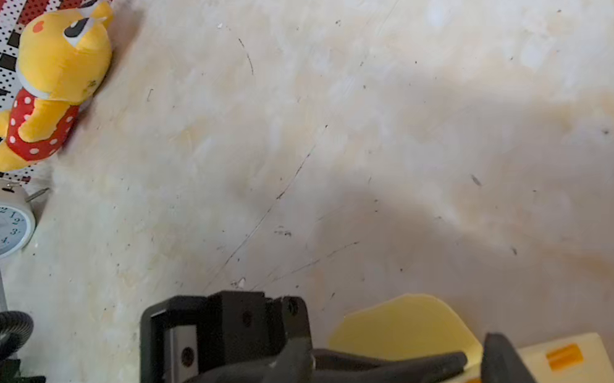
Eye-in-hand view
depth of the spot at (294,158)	27.7 centimeters
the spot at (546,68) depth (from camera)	16.6 centimeters
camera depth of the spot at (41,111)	53.9 centimeters
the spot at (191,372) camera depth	16.2 centimeters
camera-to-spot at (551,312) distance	15.2 centimeters
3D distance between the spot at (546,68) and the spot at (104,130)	49.1 centimeters
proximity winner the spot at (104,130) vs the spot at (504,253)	the spot at (504,253)
